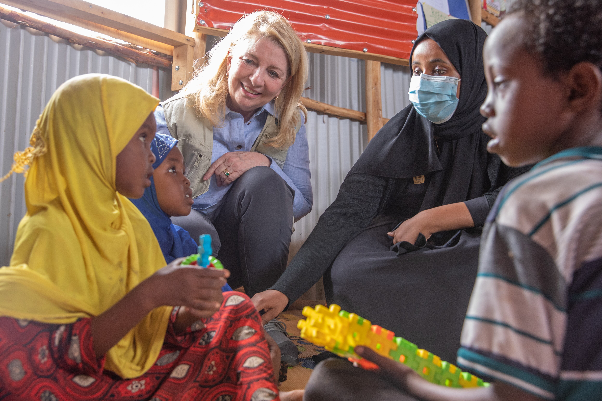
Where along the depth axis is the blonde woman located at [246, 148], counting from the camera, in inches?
66.6 inches
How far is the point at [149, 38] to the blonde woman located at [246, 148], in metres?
0.527 metres
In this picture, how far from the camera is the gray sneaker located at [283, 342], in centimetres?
138.4 centimetres
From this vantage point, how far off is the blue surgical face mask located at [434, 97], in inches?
58.9 inches
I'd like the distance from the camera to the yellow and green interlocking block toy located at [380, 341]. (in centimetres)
92.3 centimetres
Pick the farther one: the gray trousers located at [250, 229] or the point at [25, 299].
The gray trousers located at [250, 229]
